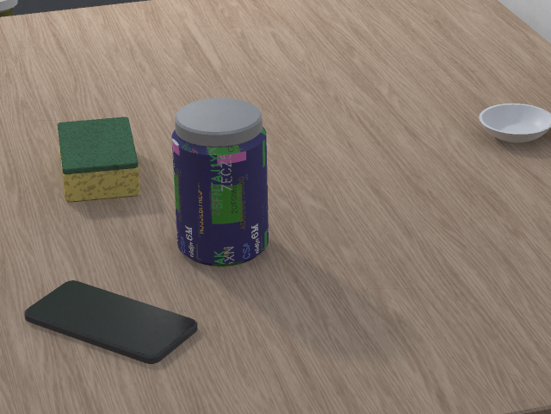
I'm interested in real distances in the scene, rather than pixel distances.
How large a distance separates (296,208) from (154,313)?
24.0cm

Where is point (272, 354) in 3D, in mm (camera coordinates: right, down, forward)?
(-2, 122, 1266)

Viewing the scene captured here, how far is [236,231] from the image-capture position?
1.376 meters

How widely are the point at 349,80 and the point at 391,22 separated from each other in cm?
19.4

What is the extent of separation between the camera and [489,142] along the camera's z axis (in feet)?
5.316

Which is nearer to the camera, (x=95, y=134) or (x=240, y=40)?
(x=95, y=134)

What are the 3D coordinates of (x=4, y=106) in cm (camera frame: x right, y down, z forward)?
(-30.5, -11.3, 172.6)

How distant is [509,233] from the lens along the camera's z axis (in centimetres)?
144.3

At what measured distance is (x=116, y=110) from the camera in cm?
171.0

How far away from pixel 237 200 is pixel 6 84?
0.521m

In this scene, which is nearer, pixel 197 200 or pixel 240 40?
pixel 197 200

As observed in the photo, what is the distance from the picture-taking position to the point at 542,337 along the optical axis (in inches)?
50.47

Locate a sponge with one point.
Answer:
[98, 159]

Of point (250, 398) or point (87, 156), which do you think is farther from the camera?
point (87, 156)

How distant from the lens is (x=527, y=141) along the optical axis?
1607 mm

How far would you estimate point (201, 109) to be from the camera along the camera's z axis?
137.6cm

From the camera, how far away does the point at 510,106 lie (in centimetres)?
165.8

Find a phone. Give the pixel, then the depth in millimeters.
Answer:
(112, 322), 1300 millimeters

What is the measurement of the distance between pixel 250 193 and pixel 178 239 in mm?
90
